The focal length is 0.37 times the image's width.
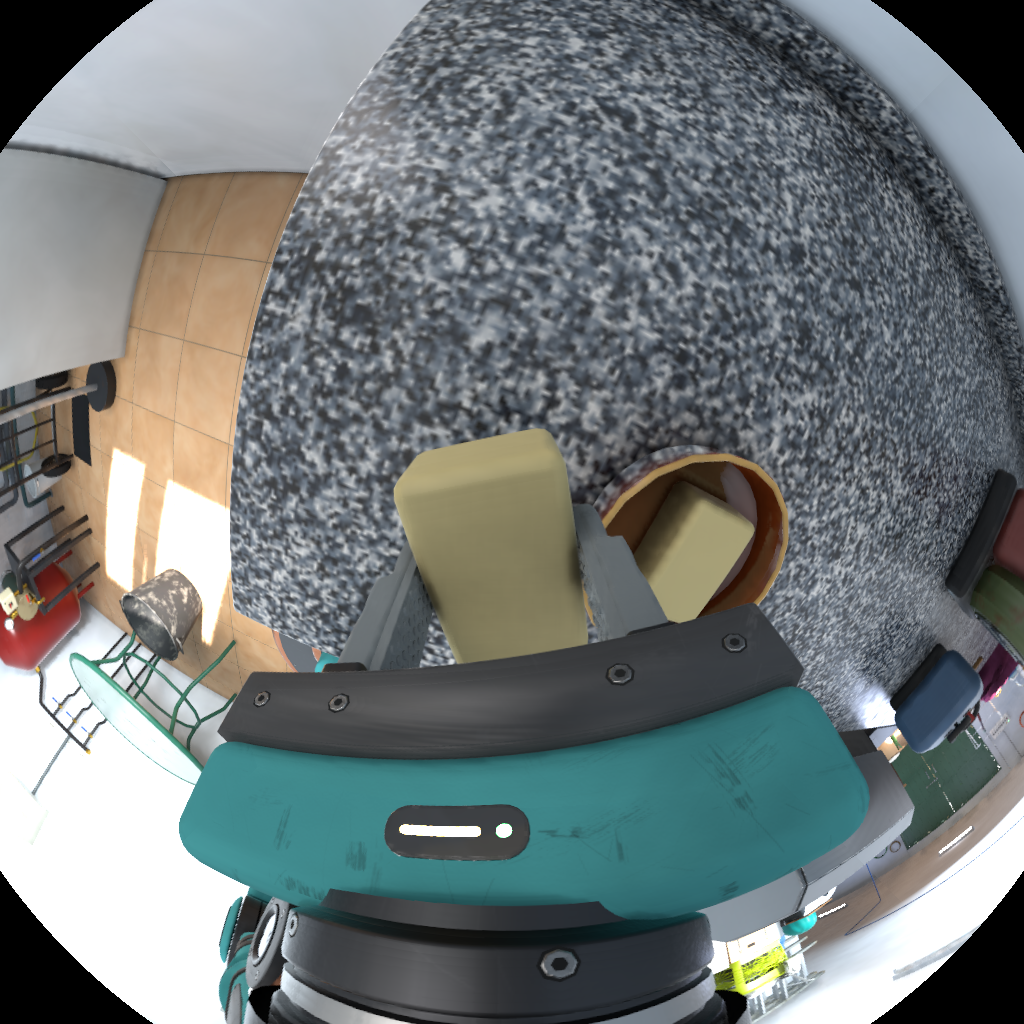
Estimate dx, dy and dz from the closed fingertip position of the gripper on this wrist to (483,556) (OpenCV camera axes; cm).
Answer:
(-0.5, 0.2, -3.3)

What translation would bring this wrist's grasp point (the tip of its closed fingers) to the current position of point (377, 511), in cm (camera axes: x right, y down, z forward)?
(-8.7, -1.2, 9.3)

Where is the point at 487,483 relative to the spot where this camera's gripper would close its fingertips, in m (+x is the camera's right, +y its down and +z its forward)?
(-0.003, -0.020, -0.043)

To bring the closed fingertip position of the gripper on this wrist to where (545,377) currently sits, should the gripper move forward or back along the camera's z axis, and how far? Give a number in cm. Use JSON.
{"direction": "forward", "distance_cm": 5.8}

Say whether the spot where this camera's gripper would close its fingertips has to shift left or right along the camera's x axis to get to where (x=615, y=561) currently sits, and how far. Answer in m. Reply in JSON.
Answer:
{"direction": "right", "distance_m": 0.034}

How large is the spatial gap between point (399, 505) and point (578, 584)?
65mm

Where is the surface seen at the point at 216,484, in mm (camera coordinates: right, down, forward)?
(-1177, -110, 1178)

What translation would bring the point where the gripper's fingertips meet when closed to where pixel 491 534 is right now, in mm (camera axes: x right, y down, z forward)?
(-2, -5, -36)

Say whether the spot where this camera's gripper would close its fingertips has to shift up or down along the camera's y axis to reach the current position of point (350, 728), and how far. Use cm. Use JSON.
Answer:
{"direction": "down", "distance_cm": 2.5}

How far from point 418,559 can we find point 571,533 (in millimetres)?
51

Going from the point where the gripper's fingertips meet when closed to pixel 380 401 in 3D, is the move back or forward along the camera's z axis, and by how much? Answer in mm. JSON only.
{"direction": "forward", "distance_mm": 62}

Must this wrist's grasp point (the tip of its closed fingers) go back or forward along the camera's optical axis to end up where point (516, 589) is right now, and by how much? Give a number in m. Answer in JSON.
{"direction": "back", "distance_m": 0.027}

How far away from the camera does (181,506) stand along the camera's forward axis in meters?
1.215

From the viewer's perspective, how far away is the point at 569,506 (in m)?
0.115

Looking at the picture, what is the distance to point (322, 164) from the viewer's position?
14.4 centimetres

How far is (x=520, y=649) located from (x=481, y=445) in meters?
0.077

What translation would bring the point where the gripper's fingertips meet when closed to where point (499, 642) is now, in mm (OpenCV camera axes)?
(-1, 37, -17)

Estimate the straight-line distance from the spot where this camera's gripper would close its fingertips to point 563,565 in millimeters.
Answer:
38

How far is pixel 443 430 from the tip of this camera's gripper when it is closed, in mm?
101

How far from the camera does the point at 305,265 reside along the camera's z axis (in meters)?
0.175
